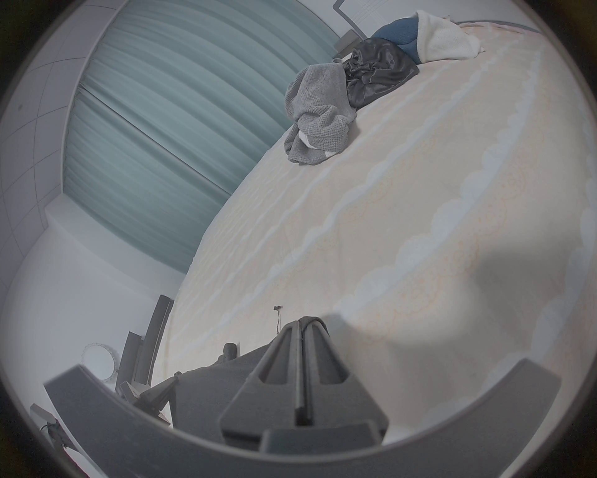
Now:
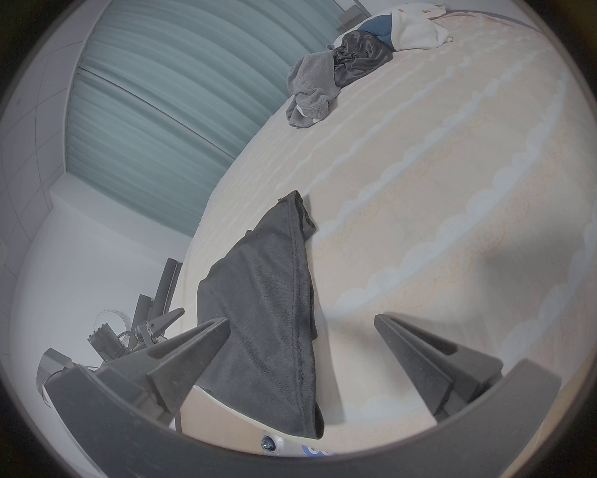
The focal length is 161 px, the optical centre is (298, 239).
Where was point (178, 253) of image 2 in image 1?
[171, 290]
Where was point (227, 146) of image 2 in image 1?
[222, 182]
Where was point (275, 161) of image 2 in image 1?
[270, 213]
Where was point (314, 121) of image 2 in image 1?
[327, 155]
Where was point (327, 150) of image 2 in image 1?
[369, 214]
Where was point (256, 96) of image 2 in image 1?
[253, 130]
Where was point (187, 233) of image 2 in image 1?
[181, 271]
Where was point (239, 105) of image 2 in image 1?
[235, 139]
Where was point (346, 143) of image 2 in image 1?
[415, 206]
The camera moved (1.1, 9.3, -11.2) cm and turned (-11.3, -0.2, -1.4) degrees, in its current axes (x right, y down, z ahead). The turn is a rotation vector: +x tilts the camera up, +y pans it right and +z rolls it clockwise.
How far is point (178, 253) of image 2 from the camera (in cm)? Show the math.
Same point in image 1: (171, 290)
Lens distortion: too large to triangulate
Estimated depth ≈ 209.3 cm
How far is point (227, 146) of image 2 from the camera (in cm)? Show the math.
Same point in image 1: (222, 182)
Lens distortion: too large to triangulate
Estimated depth ≈ 135.6 cm
